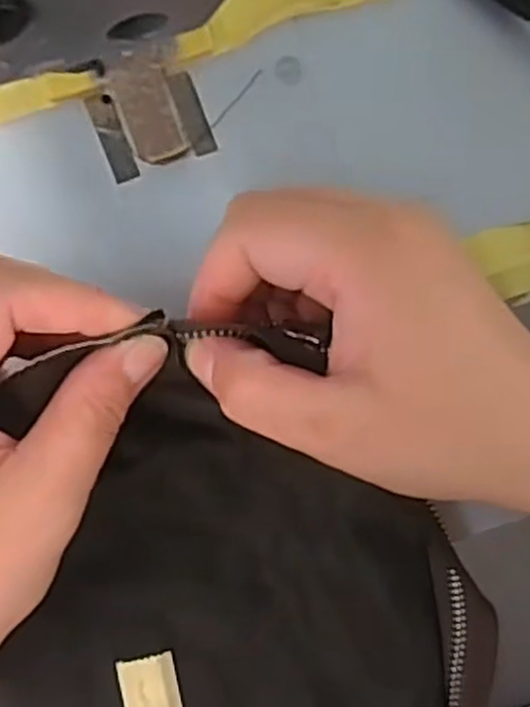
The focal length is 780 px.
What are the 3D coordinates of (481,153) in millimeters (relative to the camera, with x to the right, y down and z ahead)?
(74, -66, 274)

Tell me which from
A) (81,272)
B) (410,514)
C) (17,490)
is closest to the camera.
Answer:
(17,490)

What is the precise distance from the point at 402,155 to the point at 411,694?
18.3 centimetres

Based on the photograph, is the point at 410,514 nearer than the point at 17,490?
No

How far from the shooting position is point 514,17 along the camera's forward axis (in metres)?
0.278

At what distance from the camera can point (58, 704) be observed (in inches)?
9.62

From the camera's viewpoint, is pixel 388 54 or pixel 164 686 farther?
pixel 388 54

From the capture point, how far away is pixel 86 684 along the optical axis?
0.246 metres

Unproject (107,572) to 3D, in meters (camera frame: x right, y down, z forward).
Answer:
(-0.051, 0.071, 0.246)

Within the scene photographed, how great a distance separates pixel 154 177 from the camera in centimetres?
26.9

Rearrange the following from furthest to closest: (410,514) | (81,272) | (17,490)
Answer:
1. (81,272)
2. (410,514)
3. (17,490)

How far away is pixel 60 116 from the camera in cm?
26.8

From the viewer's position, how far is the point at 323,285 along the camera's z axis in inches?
8.14

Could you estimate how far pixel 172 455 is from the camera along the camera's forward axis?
0.817ft

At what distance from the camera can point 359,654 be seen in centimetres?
24.8

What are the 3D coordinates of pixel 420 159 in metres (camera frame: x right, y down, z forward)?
(0.053, -0.063, 0.274)

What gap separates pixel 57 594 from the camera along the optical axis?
243 millimetres

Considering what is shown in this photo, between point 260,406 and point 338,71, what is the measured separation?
12.7cm

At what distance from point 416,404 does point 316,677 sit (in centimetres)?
11.3

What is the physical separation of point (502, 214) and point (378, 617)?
143 mm

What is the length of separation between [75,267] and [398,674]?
0.558 feet

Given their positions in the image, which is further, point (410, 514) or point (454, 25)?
point (454, 25)

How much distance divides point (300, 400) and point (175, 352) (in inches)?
1.73
